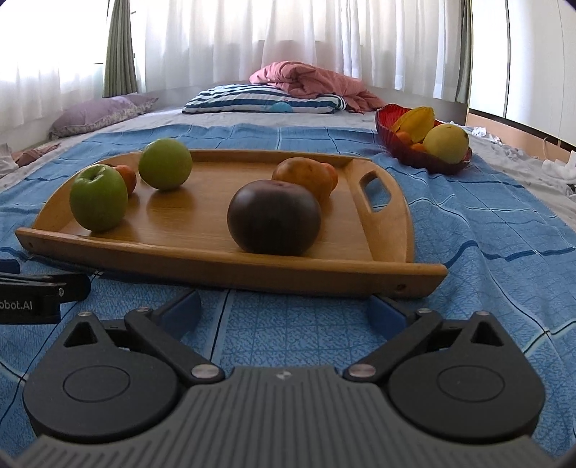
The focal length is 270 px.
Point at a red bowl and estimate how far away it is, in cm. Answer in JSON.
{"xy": [387, 116], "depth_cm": 49.3}
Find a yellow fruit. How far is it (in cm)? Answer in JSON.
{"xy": [446, 142], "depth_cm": 38.0}
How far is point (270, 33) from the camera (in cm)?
127.8
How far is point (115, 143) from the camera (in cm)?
50.3
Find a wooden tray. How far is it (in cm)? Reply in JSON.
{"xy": [175, 236], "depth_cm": 20.4}
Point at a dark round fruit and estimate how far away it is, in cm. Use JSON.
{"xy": [273, 216], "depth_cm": 16.0}
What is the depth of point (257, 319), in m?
0.14
